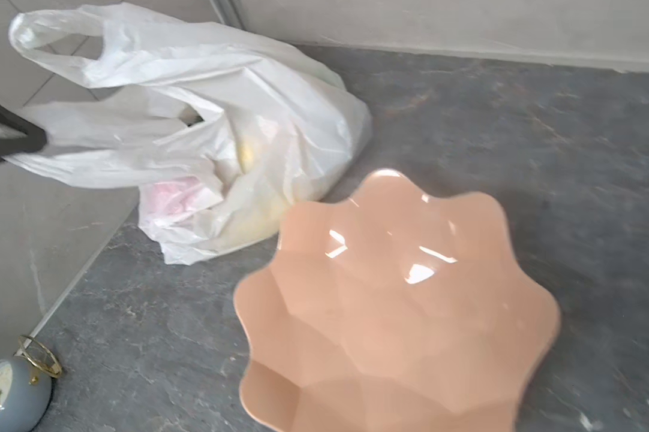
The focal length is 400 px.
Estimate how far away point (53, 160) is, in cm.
37.2
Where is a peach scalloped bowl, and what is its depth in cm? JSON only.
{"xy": [399, 323], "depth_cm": 37.0}
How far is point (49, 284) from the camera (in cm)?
64.8
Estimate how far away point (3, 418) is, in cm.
45.8
